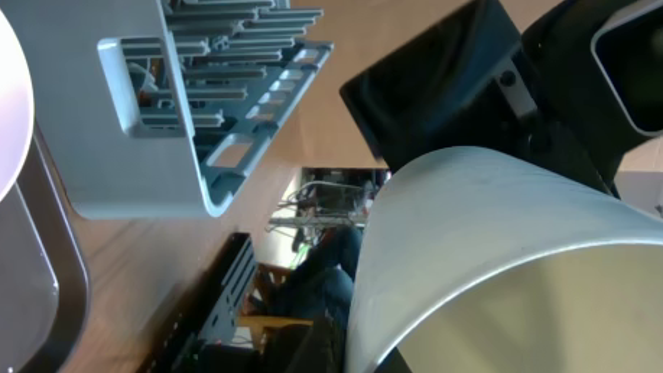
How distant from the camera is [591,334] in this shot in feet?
0.421

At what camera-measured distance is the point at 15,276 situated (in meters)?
0.286

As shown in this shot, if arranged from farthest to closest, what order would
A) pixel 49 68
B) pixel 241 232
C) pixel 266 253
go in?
1. pixel 266 253
2. pixel 241 232
3. pixel 49 68

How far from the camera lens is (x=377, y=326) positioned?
0.250 feet

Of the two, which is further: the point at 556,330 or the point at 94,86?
the point at 94,86

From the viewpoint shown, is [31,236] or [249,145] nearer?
[31,236]

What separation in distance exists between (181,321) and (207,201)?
0.714 feet

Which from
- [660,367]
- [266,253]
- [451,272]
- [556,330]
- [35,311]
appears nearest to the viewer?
[451,272]

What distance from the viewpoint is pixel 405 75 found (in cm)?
16.8

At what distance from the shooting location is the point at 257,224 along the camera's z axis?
2.306 ft

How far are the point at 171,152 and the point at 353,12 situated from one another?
597mm

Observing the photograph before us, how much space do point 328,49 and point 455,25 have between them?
532 mm

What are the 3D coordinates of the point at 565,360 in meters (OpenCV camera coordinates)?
(0.066, 0.049, 0.132)

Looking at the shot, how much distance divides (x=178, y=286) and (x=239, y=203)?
0.171 meters

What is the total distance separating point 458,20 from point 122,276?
13.54 inches

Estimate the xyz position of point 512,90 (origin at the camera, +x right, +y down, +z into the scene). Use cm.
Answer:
(6.5, -3.5, 16.7)

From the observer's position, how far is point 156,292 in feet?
1.455

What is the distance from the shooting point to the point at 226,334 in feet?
1.735

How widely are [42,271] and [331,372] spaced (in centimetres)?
30.3

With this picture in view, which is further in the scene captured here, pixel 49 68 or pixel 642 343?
pixel 49 68

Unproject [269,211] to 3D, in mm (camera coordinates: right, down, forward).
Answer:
(-99, 40, 754)

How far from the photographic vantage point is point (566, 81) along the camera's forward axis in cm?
17.1

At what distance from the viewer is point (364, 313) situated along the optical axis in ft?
0.281
